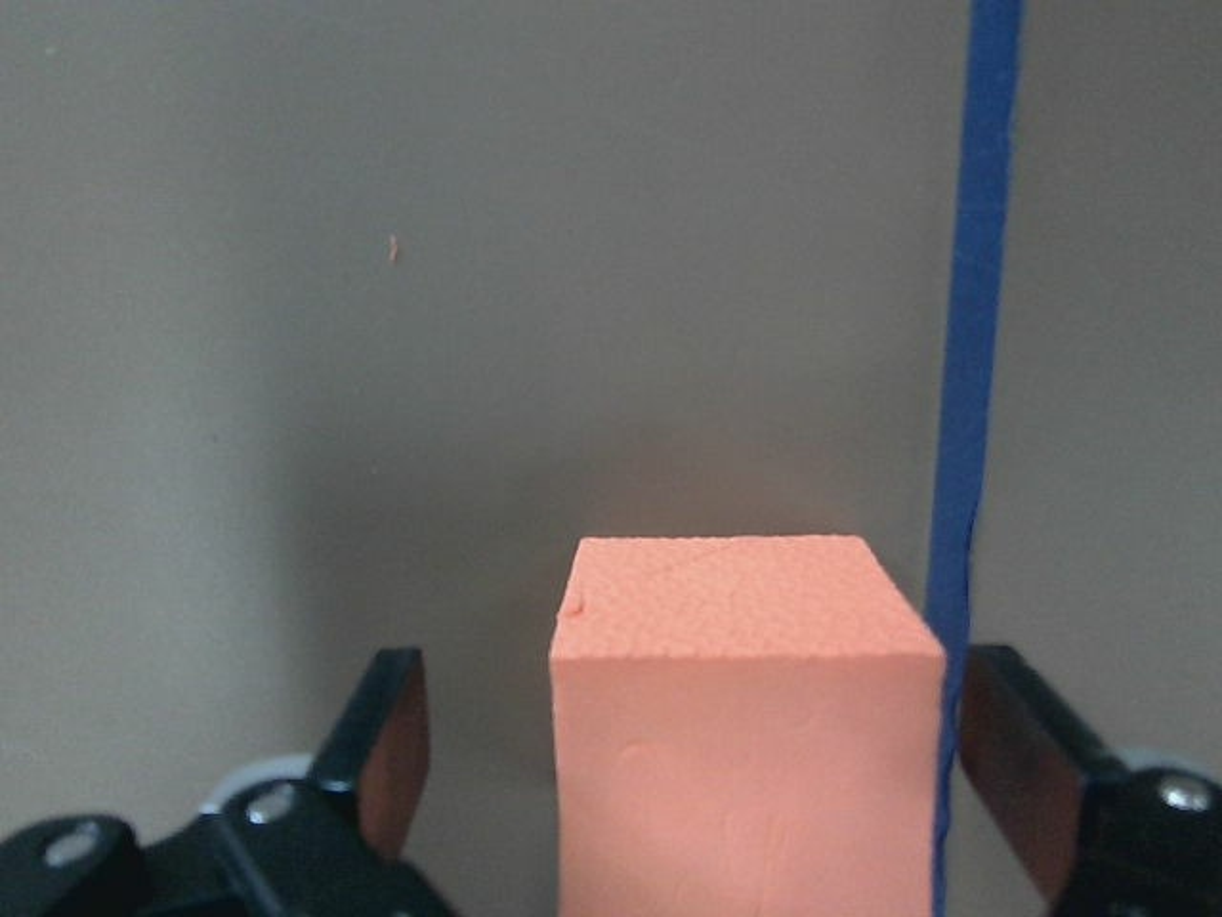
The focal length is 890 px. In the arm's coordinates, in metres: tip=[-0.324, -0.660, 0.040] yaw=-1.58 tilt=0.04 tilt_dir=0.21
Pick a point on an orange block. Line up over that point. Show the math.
Orange block: at (749, 682)
Going straight down, the gripper lands at: (690, 672)
Offset right in the picture: about 0.008 m
Offset up in the picture: about 0.009 m
Picture right, in the arm's axes = (cos(yaw), sin(yaw)) = (cos(-1.58), sin(-1.58)) = (-0.009, -1.000)
Picture up, in the arm's axes = (-sin(yaw), cos(yaw)) = (1.000, -0.009)
Move = offset right * picture right + offset up * picture up = 0.008 * (-0.009, -1.000) + 0.009 * (1.000, -0.009) = (0.009, -0.008) m
Goal = tip + move = (-0.324, -0.660) + (0.009, -0.008) = (-0.315, -0.668) m
Distance to move = sqrt(0.009^2 + (-0.008)^2) = 0.012 m
Already lined up (within 0.02 m)? 0.012 < 0.02, so yes
